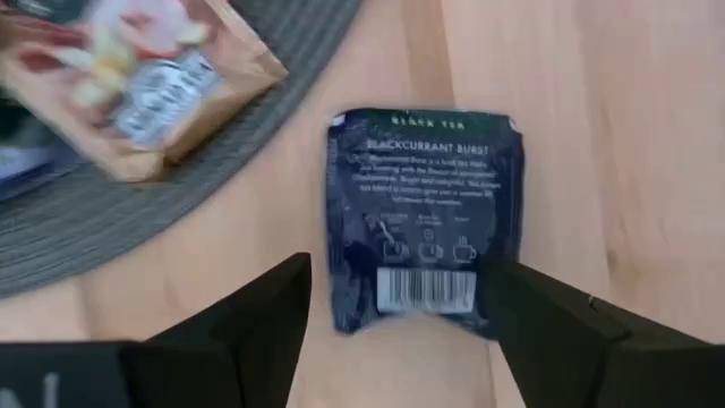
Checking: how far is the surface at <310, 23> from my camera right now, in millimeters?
124 millimeters.
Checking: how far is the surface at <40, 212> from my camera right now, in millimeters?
124 millimeters.
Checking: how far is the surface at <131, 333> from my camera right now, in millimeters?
128 millimeters.
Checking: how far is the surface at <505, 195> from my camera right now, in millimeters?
116 millimeters.
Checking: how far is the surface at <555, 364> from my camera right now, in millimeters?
72 millimeters.
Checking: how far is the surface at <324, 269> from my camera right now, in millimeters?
129 millimeters.
